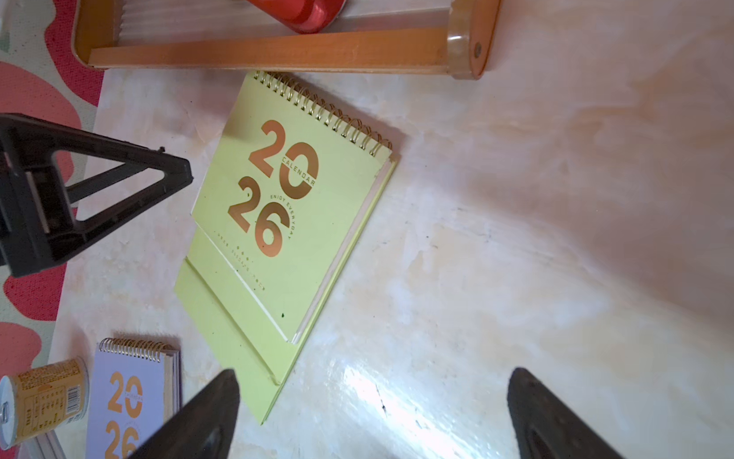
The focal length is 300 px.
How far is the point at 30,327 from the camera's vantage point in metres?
0.48

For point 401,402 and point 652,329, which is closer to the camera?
point 652,329

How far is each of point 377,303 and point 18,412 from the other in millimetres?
450

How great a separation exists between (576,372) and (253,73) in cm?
27.6

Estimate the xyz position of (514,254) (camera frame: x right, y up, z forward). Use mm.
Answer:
(75, -12, 152)

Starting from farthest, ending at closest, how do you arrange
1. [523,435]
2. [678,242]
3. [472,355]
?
[472,355] → [678,242] → [523,435]

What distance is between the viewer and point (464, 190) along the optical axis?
0.16 m

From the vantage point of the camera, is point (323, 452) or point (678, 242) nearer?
point (678, 242)

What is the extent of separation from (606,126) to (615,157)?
0.046 feet

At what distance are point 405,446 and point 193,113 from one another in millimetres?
320

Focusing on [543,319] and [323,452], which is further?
[323,452]

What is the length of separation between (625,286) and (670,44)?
0.318 feet

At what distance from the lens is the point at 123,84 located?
377 mm

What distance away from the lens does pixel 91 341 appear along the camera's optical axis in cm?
39.5

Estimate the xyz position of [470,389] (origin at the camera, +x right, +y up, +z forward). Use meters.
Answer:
(0.055, -0.078, 0.160)

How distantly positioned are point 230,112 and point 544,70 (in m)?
0.25

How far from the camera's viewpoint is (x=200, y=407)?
0.08m

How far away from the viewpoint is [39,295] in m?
0.48

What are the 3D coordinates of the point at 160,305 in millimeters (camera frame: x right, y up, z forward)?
(-214, -72, 314)

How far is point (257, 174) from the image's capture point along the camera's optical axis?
0.749 ft

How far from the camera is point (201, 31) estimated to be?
11.54 inches

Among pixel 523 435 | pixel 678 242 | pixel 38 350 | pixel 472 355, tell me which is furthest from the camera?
pixel 38 350

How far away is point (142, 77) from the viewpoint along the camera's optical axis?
0.35m
